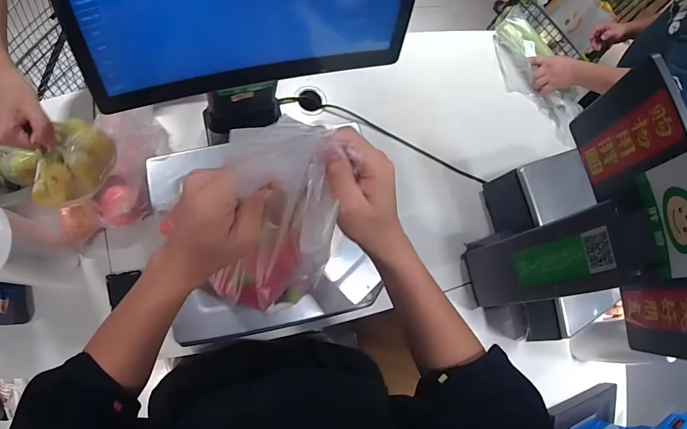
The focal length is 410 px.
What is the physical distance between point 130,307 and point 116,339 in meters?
0.038

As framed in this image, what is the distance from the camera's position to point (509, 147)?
916mm

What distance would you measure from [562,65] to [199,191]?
3.051ft

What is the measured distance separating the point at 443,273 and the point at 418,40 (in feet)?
1.838

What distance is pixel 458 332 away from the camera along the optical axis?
1.296 ft

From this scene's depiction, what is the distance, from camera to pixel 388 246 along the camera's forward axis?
1.177 feet

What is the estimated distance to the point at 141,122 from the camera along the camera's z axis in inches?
22.27

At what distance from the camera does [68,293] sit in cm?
62.1

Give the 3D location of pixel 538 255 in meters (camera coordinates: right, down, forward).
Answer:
(0.311, 0.067, 0.587)

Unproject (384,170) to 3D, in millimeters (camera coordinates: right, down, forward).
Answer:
(34, -35, 329)

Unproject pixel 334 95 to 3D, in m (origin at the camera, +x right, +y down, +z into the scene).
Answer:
(-0.014, -0.250, 0.831)

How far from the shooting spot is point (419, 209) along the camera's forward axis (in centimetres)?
82.7

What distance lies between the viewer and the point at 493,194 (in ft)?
2.807

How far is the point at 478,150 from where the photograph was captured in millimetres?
892

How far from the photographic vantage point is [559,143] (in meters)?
0.951

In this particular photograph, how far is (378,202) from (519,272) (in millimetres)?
421
